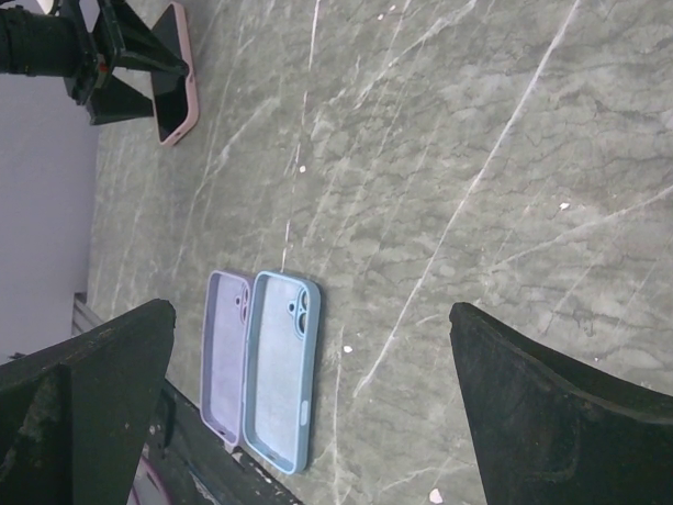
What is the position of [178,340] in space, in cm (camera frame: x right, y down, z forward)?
(-17.6, 9.8, 52.5)

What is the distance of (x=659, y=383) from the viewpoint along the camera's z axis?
20.3 cm

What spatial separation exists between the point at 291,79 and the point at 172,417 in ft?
1.258

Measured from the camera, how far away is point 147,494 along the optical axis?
57.2 centimetres

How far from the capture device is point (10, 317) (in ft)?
2.405

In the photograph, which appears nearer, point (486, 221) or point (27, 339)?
point (486, 221)

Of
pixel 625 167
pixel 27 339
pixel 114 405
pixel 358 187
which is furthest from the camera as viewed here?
pixel 27 339

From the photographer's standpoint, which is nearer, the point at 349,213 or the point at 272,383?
the point at 349,213

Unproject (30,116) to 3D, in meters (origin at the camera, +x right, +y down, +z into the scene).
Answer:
(-0.456, -0.201, 0.693)

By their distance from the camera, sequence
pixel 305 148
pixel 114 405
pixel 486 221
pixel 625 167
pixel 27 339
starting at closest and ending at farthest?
pixel 114 405 → pixel 625 167 → pixel 486 221 → pixel 305 148 → pixel 27 339

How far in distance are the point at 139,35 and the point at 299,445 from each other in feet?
1.346

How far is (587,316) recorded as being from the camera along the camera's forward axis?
22.3 centimetres

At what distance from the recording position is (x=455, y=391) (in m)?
0.273

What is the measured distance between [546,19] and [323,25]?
6.90 inches

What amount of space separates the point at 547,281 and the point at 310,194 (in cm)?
19.0

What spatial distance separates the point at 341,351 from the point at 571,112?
207 mm

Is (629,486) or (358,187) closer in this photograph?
(629,486)

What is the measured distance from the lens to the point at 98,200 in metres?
0.732

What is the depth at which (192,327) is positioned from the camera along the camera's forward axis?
1.649 feet

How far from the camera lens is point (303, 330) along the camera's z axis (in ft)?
1.204

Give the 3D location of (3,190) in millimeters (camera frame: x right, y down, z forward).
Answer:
(-494, -92, 691)

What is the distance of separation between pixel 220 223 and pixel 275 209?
0.090 metres

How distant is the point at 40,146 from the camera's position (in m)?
0.709
